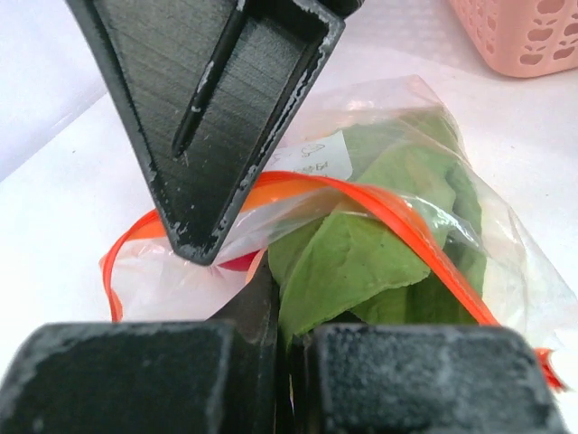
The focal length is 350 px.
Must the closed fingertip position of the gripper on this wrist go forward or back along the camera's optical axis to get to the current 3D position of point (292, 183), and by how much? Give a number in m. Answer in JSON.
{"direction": "back", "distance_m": 0.034}

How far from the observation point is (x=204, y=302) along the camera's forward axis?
11.25 inches

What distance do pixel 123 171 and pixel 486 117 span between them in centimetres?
38.5

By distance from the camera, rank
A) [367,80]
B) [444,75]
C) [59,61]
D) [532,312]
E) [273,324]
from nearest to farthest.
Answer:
[273,324] → [532,312] → [444,75] → [367,80] → [59,61]

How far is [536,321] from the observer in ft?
0.69

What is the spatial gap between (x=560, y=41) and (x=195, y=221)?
0.32 metres

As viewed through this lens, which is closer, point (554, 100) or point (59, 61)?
point (554, 100)

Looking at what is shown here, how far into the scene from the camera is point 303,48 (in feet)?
0.30

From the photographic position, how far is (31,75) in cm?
47.0

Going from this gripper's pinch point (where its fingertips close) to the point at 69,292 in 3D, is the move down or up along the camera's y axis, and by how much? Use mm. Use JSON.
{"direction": "down", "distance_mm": 54}

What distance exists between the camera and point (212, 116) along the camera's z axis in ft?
0.31

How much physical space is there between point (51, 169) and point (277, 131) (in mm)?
485

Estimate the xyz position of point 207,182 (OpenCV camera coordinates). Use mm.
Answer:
(-24, -10, 101)

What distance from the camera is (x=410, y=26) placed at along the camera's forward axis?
0.40m

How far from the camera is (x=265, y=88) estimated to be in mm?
95

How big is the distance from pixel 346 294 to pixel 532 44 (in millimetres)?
303

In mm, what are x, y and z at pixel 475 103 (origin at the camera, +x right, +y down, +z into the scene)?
(165, -102, 313)

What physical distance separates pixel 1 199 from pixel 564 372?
24.01 inches

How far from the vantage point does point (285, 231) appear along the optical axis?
0.12m

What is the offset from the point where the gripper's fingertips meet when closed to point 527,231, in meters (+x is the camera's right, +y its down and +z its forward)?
(0.161, -0.009, 0.085)

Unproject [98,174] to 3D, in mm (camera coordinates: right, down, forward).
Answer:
(-234, -52, 423)

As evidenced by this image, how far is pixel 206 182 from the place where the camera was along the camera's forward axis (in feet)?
0.33

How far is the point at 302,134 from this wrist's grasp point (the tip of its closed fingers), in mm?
226

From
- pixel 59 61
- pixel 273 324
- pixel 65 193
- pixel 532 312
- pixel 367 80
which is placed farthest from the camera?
pixel 59 61

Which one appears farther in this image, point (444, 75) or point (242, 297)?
point (444, 75)

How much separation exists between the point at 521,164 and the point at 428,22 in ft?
0.71

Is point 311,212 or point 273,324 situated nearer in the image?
point 273,324
